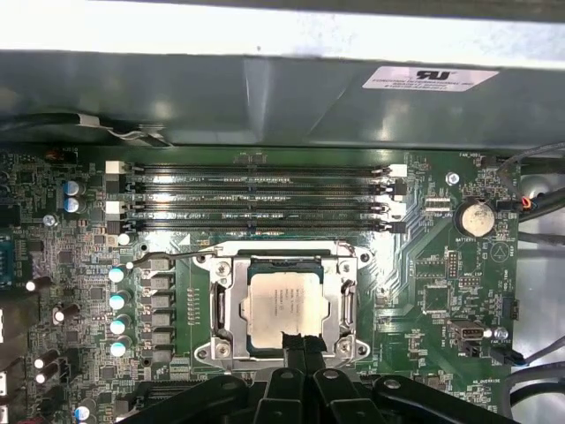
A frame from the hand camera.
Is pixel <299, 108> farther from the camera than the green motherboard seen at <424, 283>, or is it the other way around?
The green motherboard seen at <424, 283>.
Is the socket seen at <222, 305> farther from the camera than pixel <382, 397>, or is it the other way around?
The socket seen at <222, 305>.
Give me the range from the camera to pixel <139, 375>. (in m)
0.203 meters.
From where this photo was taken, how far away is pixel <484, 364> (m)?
0.218 meters.
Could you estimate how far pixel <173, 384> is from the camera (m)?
0.204 meters.
